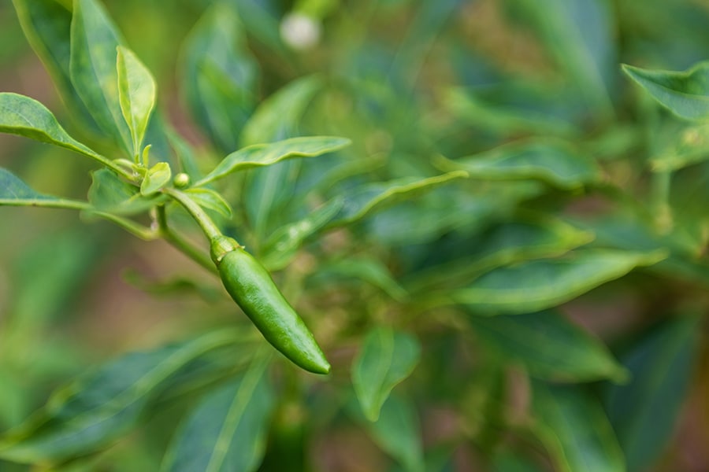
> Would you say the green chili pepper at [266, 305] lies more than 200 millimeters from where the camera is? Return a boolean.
True
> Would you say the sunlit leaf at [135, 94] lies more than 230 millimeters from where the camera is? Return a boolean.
True
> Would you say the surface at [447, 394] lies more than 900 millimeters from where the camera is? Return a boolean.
False
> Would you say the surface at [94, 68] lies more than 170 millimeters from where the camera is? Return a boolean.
True
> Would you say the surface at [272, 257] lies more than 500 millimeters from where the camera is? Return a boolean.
False
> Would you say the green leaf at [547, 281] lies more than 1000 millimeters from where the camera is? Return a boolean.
False
